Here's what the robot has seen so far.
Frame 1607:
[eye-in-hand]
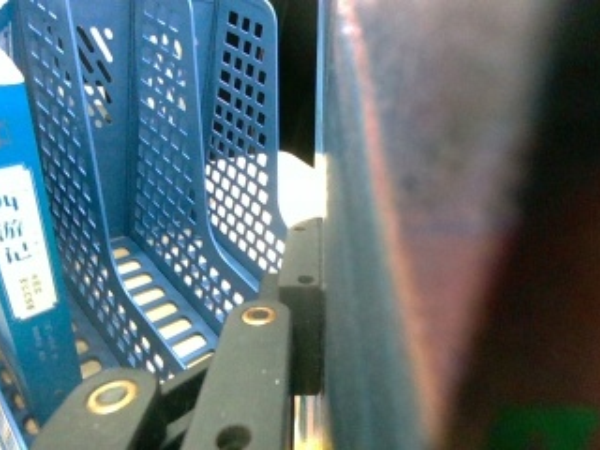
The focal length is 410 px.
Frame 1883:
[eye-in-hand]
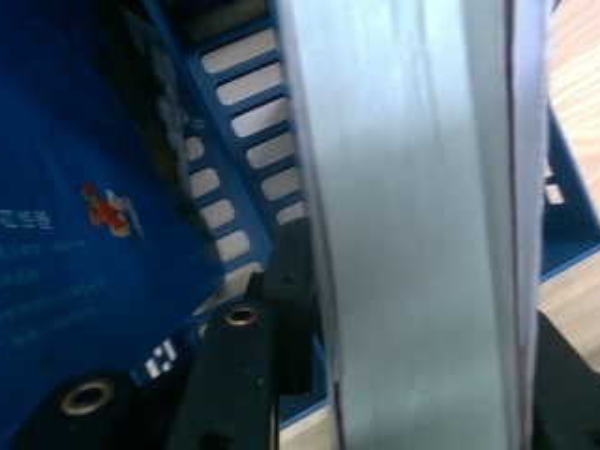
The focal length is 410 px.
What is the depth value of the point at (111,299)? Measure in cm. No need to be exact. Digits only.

12

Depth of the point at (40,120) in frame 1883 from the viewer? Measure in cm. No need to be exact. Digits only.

12

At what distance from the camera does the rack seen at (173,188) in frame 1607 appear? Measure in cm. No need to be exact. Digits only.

38

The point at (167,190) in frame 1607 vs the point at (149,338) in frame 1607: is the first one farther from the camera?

yep

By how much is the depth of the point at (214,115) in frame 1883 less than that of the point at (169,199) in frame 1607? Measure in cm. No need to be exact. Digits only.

11

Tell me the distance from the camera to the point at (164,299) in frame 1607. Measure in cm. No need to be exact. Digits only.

40

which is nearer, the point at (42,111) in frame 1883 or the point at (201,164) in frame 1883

point at (42,111) in frame 1883

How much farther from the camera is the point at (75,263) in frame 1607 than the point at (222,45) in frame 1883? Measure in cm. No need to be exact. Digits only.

7

